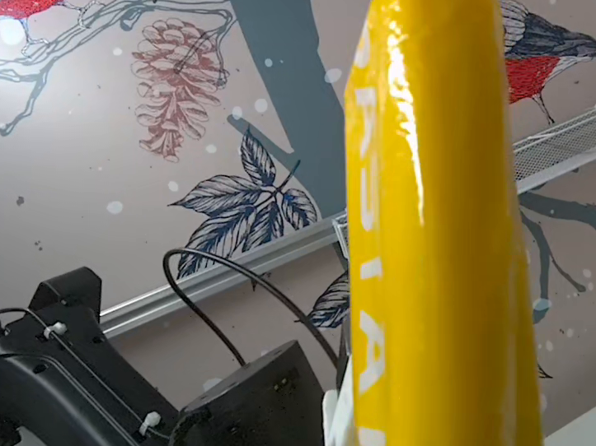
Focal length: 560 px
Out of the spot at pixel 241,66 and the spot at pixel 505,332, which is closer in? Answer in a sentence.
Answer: Depth-wise, of the spot at pixel 241,66 and the spot at pixel 505,332, the nearer is the spot at pixel 505,332.
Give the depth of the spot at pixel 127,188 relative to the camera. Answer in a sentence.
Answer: Along the camera's viewing axis, the spot at pixel 127,188 is 768 mm out.
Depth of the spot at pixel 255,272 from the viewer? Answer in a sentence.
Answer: From the viewpoint of this photo, the spot at pixel 255,272 is 746 mm away.
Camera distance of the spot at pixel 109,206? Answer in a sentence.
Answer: From the lens, the spot at pixel 109,206 is about 768 mm away.
